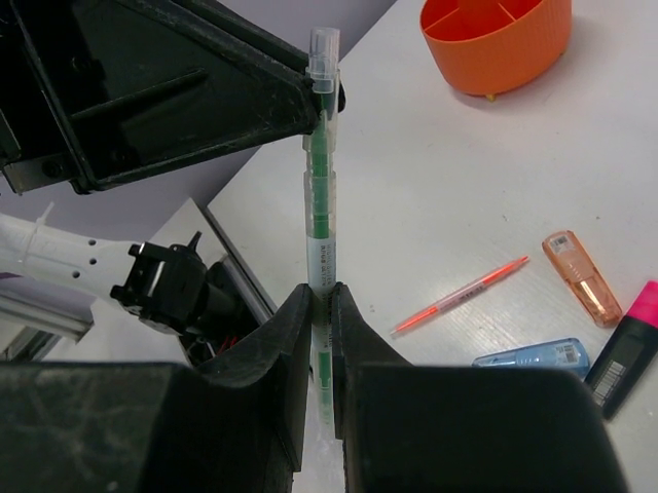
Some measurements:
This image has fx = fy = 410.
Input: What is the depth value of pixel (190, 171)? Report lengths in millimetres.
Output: Roughly 704mm from the viewpoint.
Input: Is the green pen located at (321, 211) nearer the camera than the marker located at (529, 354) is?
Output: yes
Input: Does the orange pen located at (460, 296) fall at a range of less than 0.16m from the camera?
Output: no
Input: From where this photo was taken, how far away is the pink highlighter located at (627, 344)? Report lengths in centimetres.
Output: Around 27.9cm.
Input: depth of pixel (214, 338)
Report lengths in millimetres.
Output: It's 488mm away.
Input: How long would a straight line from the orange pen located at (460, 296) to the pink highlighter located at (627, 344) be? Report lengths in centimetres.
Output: Around 13.2cm, point to point.
